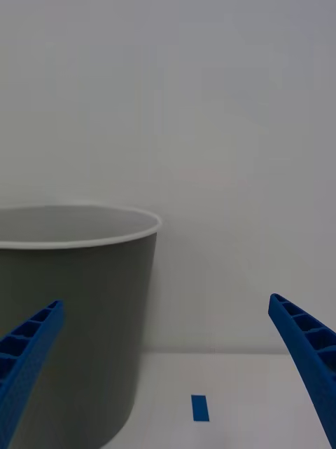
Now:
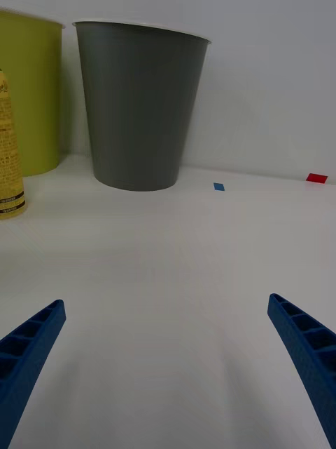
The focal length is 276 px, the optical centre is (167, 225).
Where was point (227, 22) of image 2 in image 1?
[185, 180]
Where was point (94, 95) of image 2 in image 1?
out of view
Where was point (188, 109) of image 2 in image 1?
[137, 320]
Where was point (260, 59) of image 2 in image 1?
[234, 218]
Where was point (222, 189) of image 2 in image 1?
[205, 414]
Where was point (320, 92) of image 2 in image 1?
[317, 247]
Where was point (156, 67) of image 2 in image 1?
[66, 296]
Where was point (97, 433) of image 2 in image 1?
out of view
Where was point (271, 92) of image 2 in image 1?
[255, 253]
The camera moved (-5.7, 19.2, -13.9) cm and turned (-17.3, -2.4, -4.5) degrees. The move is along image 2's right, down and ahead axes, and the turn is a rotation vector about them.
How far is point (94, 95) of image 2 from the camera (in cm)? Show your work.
Same point in image 1: out of view, so can't triangulate
Depth ≈ 39.9 cm
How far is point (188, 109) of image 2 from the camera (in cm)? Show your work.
Same point in image 1: (137, 320)
Lens distortion: small
Corrected for the turn = (137, 320) rotated by (17.3, 2.4, 4.5) degrees = (146, 231)
Parallax in y = 231 - 109 = 122 px
Pixels from centre = 231 - 225 = 6 px
Depth = (focal length · move down - pixels from centre · move ahead) / parallax = (276 · 19.2 - 6 · (-13.9)) / 122 = (5299.2 - (-83.4)) / 122 = 5382.6 / 122 = 44.1 cm
